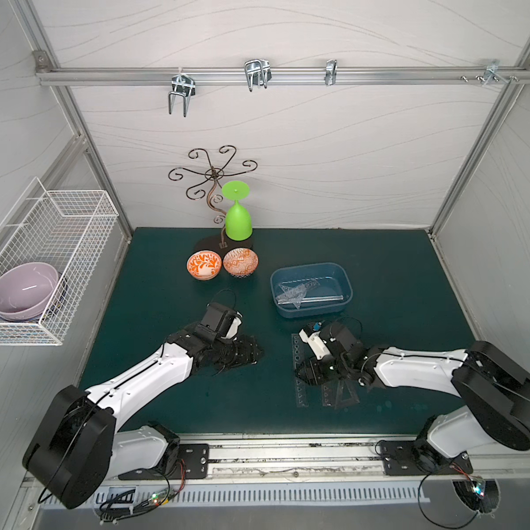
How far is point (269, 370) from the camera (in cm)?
90.5
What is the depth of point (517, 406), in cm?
44.9
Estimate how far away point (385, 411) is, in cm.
83.1
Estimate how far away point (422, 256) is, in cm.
116.0
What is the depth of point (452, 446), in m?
0.605
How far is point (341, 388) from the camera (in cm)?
86.2
